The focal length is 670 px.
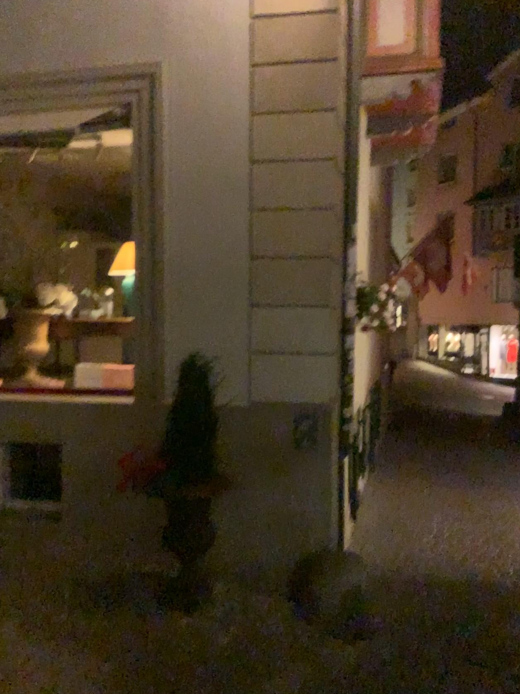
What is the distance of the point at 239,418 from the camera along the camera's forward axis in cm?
444

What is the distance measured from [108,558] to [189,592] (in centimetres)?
69

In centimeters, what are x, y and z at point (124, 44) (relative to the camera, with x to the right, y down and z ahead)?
(-93, -207, 450)

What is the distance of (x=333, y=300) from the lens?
445 centimetres

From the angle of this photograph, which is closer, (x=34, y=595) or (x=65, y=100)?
(x=34, y=595)

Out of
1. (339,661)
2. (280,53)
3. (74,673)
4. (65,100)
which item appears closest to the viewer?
(74,673)

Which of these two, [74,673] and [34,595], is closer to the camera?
[74,673]

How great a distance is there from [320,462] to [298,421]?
0.97ft

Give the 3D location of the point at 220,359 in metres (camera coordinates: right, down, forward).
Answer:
(-0.26, 0.08, 4.48)

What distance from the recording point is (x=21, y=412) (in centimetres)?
475

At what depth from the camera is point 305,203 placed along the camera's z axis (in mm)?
4343

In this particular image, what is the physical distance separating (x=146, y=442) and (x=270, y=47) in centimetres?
278

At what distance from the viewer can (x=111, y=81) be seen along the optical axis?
4.53 metres

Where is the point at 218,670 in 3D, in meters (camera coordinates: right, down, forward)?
(-0.22, 1.65, 3.47)

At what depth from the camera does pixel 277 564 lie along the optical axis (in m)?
4.47

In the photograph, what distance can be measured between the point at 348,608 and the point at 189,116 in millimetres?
3322

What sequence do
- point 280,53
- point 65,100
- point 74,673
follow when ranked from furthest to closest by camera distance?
1. point 65,100
2. point 280,53
3. point 74,673

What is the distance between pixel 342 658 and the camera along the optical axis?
12.4 ft

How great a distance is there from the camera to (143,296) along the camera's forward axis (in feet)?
15.0

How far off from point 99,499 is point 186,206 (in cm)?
211

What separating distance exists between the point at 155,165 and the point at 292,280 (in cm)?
123

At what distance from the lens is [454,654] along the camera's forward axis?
3877 millimetres
